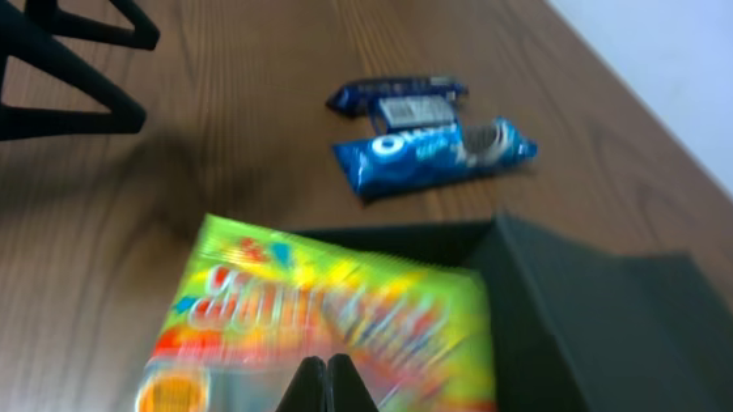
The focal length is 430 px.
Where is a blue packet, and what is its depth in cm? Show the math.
Location: (415, 158)
Edge pixels: (431, 128), (442, 183)
Span in the image = sqrt((442 - 431)**2 + (183 - 128)**2) = 56 px
Actual span ~ 4.9 cm
Distance = focal length * actual span / span in the image = 430 * 4.9 / 56 = 37.6 cm
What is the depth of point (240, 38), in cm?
47.1
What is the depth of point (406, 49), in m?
0.507
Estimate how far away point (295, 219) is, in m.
0.342
